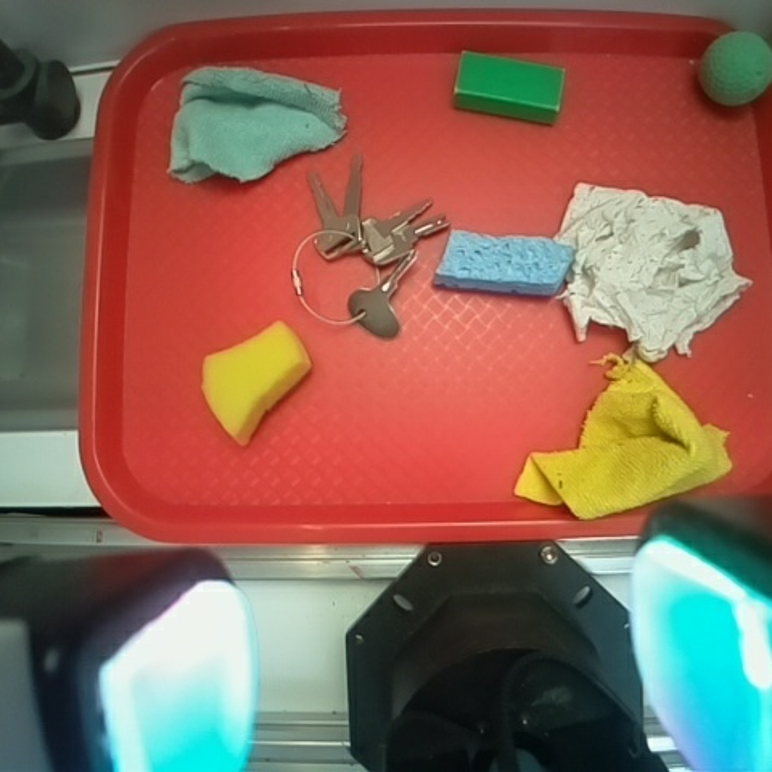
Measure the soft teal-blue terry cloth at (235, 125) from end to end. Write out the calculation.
Physical size ~ 9.5 cm
Endpoints: (174, 125), (344, 125)
Apparent size = 344 - 174 = 170 px
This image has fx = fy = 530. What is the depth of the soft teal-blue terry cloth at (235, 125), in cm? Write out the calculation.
Depth = focal length * physical size / apparent size = 530 * 9.5 / 170 = 29.6 cm
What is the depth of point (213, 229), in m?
0.30
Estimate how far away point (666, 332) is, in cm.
27.8
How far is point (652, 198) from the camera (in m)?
0.28
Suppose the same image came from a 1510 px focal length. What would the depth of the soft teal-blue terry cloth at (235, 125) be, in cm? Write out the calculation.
Depth = focal length * physical size / apparent size = 1510 * 9.5 / 170 = 84.4 cm
